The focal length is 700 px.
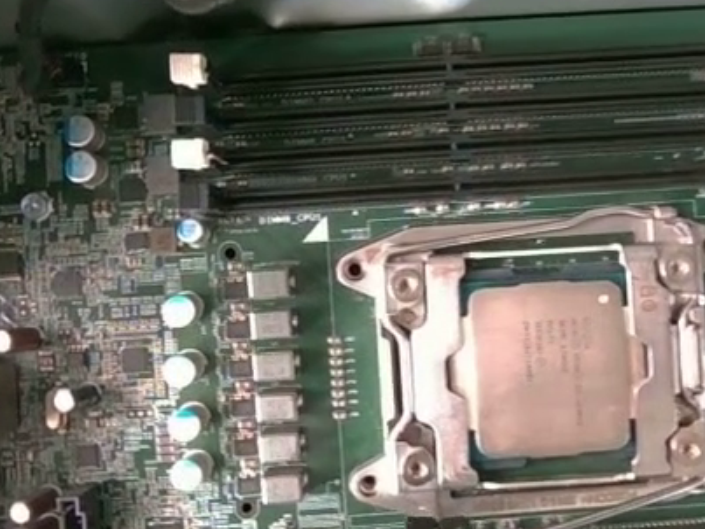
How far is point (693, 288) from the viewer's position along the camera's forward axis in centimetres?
17.1

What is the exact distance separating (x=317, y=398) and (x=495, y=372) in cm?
4.6

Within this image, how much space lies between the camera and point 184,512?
0.18m

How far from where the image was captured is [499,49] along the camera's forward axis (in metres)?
0.18

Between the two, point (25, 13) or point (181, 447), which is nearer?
point (25, 13)

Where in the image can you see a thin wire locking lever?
(599,515)

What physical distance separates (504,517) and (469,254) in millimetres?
69

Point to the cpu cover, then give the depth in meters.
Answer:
(415, 365), 0.174 meters

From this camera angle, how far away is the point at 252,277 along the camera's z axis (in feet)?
0.57

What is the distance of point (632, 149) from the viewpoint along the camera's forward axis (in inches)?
6.90

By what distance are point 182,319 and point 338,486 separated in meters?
0.06

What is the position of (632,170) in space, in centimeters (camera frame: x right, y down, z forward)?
(7.2, -2.4, 17.5)

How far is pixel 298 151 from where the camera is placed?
18.0 centimetres

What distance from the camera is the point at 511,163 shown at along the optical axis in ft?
0.58

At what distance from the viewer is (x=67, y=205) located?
0.18 m

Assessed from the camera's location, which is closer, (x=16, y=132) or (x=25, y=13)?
(x=25, y=13)

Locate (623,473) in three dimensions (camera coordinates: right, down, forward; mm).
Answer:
(69, 53, 172)

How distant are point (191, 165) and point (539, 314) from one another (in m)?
0.09
